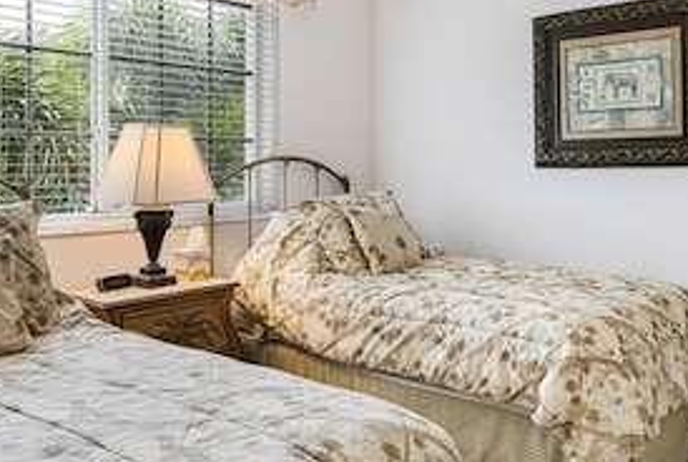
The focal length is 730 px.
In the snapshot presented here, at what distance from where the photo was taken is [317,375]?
3267 millimetres

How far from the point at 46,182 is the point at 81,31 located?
0.69 m

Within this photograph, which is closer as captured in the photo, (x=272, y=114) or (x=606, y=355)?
(x=606, y=355)

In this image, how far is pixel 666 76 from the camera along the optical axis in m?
3.35

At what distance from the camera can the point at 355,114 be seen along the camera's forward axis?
14.7 ft

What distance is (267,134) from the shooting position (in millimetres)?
4040

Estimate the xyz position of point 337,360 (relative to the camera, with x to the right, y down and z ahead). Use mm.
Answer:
(-18, 528, 3102)

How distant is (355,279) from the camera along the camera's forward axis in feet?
10.7

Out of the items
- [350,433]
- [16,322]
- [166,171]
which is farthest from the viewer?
[166,171]

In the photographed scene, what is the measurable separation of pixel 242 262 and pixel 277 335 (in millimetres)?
395

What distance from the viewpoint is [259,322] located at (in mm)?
3449

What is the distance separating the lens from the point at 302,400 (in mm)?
1662

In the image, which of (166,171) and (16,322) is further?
(166,171)

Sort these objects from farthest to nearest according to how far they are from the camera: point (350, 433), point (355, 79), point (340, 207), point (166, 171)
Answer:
point (355, 79) → point (340, 207) → point (166, 171) → point (350, 433)

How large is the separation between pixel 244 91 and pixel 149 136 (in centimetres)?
104

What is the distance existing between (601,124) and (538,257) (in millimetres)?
786

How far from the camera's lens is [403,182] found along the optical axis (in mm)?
4479

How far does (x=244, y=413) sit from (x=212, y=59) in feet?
8.50

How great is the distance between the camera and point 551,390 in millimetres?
2333

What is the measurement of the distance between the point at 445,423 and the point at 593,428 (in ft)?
2.14

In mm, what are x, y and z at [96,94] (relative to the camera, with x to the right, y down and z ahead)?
(-1100, -622, 3315)

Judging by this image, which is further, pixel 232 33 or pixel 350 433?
pixel 232 33

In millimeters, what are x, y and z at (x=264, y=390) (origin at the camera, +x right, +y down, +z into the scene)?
(-178, 364, 1745)
